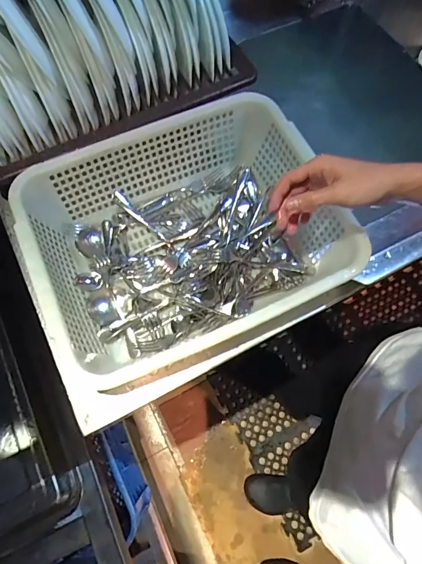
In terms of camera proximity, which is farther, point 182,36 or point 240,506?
point 240,506

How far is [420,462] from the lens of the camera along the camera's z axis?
315 millimetres

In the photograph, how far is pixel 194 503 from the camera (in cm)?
120.4

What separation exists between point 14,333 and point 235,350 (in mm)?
425

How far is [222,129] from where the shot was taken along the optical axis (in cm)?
63.3

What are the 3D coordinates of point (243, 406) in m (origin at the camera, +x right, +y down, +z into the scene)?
(0.113, 0.428, 1.313)

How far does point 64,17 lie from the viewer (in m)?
0.489

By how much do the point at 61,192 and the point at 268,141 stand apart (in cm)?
34.9

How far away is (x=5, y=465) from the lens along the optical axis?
1.940 feet

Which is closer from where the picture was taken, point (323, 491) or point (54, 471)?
point (323, 491)

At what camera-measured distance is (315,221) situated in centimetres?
59.7

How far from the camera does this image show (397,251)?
59.4 cm

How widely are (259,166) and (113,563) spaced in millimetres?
696

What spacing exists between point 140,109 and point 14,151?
0.208 meters

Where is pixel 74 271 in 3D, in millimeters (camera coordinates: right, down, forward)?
(-219, -17, 598)

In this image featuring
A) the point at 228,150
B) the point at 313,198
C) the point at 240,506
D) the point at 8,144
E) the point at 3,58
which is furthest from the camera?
the point at 240,506

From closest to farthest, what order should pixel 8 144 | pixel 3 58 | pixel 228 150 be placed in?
pixel 3 58, pixel 8 144, pixel 228 150

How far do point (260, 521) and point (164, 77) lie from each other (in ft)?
4.081

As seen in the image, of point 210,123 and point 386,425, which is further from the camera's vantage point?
point 210,123

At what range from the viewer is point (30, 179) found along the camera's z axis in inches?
21.43

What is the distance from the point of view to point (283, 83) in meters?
1.047

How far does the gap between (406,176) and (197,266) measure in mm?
313

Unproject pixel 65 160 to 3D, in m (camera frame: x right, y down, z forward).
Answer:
(-0.217, -0.181, 0.553)
